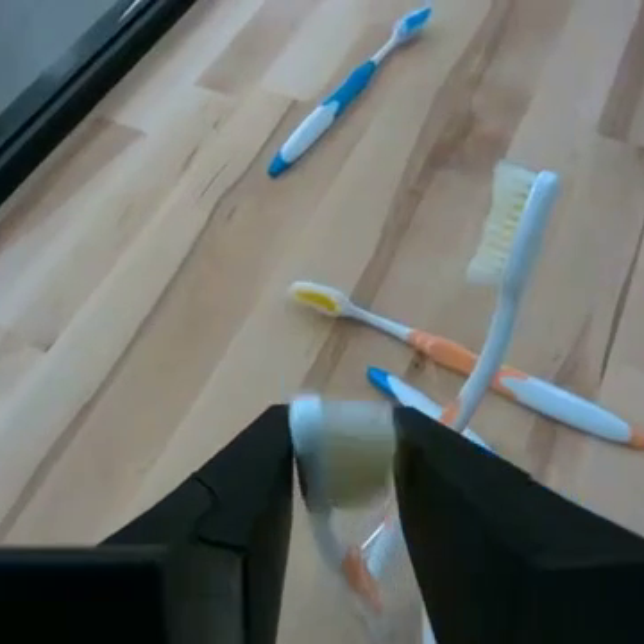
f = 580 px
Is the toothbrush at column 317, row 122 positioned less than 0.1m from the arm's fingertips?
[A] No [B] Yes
[A]
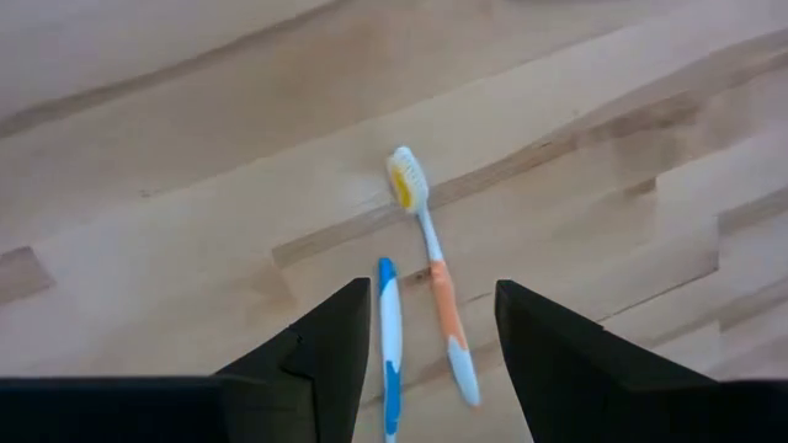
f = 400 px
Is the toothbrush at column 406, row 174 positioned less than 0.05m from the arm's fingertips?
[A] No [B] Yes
[A]
